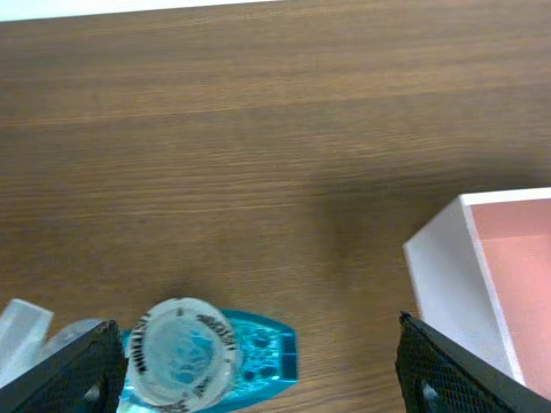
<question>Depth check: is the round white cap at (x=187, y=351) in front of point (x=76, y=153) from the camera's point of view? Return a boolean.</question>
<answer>True</answer>
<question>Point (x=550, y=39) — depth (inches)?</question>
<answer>15.8 inches.</answer>
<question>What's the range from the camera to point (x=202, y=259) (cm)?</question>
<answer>29.5 centimetres.</answer>
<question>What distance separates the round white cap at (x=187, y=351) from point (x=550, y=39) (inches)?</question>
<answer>19.2 inches.</answer>
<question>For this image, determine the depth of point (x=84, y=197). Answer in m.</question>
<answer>0.315 metres.</answer>
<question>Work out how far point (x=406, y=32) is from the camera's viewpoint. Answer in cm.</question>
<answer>40.3 centimetres.</answer>
